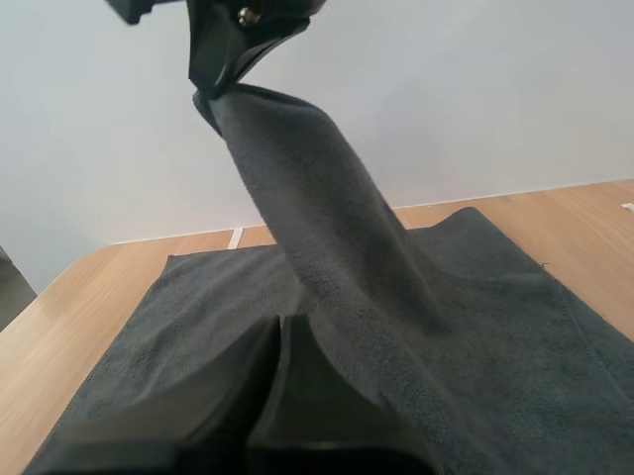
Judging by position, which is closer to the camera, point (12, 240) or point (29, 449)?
point (29, 449)

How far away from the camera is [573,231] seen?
15.28 inches

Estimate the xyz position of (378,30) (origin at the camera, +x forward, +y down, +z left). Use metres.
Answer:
(0.386, -0.206, -0.056)

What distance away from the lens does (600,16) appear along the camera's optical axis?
0.378 m

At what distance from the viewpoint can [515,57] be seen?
397mm

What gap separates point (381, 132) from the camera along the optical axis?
1.446ft

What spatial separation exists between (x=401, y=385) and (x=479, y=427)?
52 millimetres

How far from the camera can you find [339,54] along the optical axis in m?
0.399

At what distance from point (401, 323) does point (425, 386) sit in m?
0.047

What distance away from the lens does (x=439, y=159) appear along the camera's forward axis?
0.457 metres

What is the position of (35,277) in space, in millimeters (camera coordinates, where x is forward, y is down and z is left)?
(552, 63, 418)

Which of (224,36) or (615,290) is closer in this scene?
(224,36)

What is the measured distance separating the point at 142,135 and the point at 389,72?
289 millimetres

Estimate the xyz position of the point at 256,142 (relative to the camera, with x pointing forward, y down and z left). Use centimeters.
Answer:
(21.9, -5.3, 3.9)

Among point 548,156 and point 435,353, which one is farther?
point 548,156

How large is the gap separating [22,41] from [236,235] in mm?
299

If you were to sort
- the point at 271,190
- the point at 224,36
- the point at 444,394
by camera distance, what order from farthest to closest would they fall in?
the point at 444,394 > the point at 271,190 > the point at 224,36

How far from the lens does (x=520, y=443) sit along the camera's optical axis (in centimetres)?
21.4

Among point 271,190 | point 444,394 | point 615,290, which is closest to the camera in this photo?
point 271,190

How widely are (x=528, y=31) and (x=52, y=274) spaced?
2.206 feet

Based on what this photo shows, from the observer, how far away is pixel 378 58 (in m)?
0.400

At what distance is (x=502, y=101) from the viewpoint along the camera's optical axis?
0.420 meters

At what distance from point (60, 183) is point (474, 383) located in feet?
1.674
